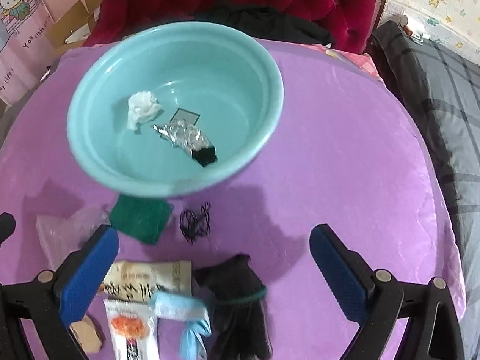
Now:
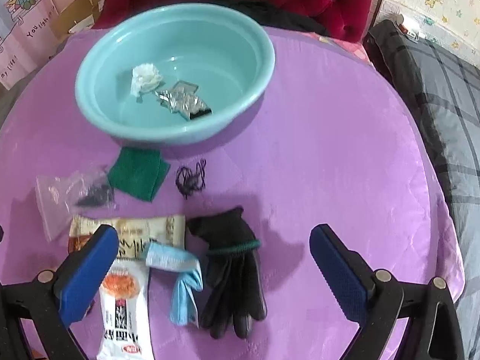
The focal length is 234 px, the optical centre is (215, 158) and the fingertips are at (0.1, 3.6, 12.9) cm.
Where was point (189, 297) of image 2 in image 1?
[198, 340]
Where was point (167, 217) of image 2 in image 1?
[173, 263]
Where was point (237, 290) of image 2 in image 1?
[244, 334]
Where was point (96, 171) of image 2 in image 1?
[97, 213]
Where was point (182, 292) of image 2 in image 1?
[190, 336]
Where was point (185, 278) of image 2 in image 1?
[193, 327]
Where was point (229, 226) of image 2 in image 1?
[236, 277]
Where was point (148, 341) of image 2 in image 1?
out of view
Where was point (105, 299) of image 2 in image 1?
[116, 339]
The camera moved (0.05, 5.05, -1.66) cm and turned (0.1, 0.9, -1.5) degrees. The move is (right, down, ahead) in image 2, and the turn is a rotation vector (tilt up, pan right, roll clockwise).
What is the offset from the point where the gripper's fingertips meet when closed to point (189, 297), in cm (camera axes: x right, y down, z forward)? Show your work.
Match in image 1: (198, 340)
Lens distortion: too large to triangulate
Depth by eye ≈ 20.3 cm
Right of the camera ≈ -2.6 cm
Down from the camera ≈ 13.8 cm
From the fingertips = (right, down, depth) - fingertips = (-2.6, 13.8, 20.3) - (0.1, 3.6, 12.9) = (-2.7, 10.2, 7.4) cm
Is that point where the fingertips would close? no
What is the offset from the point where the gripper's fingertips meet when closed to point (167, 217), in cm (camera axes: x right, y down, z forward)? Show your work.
Match in image 1: (173, 263)
Lens distortion: too large to triangulate
Depth by eye ≈ 26.2 cm
Right of the camera ≈ -5.6 cm
Down from the camera ≈ 6.9 cm
From the fingertips = (right, down, depth) - fingertips = (-5.6, 6.9, 26.2) - (0.1, 3.6, 12.9) = (-5.7, 3.3, 13.3) cm
Is that point where the fingertips would close? no
